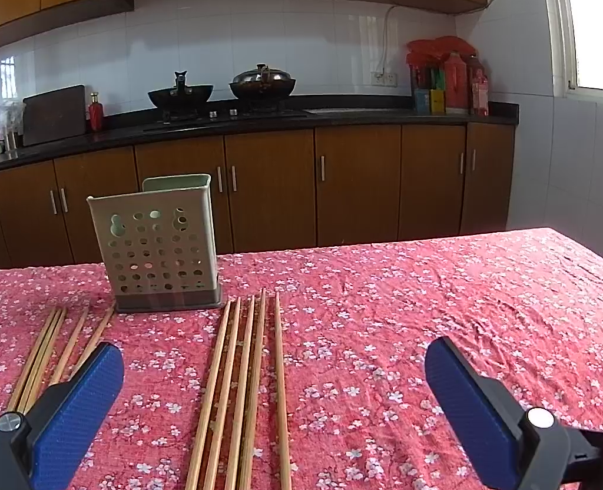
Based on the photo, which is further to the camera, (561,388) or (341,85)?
(341,85)

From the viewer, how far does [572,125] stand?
1.300 m

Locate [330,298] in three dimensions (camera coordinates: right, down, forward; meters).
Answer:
(0.034, 0.063, 0.423)

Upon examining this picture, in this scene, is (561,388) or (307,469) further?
(561,388)

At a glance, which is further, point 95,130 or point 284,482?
point 95,130

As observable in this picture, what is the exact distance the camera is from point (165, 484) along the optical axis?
0.629ft

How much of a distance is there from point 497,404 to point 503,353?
29.0 centimetres

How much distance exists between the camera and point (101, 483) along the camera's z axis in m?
0.182

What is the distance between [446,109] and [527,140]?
50.1 cm

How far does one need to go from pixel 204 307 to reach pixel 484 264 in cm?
39.9

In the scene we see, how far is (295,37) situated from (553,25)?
1426 millimetres

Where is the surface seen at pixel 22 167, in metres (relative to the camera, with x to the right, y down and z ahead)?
(-1.216, -0.338, 1.221)

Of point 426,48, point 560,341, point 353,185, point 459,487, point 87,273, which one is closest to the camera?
point 459,487

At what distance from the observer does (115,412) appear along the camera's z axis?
0.247 meters

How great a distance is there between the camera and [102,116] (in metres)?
1.673

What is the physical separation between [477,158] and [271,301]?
1.674 m

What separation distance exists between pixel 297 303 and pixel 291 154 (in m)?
1.170

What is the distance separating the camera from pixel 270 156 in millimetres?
1483

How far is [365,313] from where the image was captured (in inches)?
15.51

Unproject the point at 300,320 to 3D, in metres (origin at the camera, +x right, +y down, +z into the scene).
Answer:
(0.000, 0.081, 0.383)

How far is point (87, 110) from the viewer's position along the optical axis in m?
1.680

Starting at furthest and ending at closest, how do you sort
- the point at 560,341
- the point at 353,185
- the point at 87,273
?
the point at 353,185
the point at 87,273
the point at 560,341

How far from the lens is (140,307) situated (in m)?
0.390
